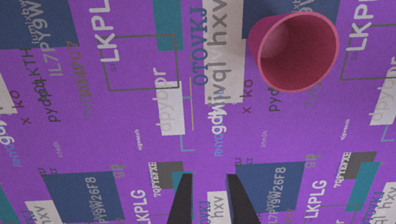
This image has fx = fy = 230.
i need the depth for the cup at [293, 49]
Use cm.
The camera is 31.9 centimetres from the cup at [293, 49].
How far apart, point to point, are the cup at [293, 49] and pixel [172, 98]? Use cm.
Roughly 19.1 centimetres.
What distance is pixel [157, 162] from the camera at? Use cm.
Depth: 43.3 centimetres.
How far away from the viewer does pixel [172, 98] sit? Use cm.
37.5 centimetres or so.
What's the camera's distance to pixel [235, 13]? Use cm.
I'd estimate 32.1 centimetres.
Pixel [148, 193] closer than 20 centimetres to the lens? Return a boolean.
False
